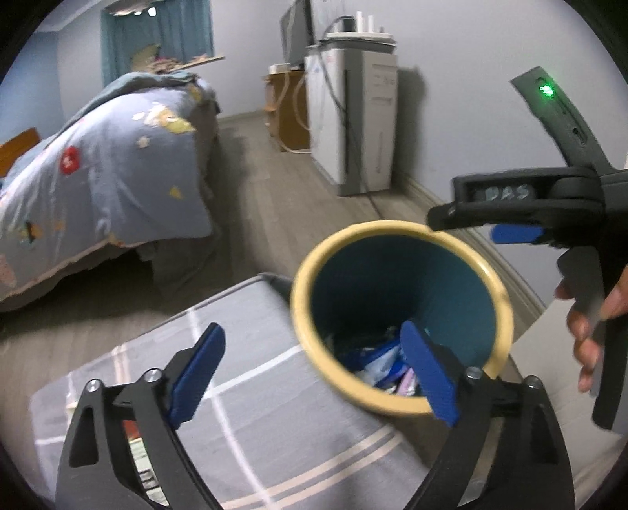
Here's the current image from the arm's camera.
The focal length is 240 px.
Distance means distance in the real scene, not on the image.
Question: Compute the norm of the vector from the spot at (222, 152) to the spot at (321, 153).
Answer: About 89.0cm

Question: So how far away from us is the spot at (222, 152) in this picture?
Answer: About 149.0cm

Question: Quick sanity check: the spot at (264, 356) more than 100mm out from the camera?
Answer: Yes

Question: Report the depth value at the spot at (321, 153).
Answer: About 98.4cm

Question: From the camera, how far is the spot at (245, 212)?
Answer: About 87.7cm

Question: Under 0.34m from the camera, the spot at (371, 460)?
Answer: Yes

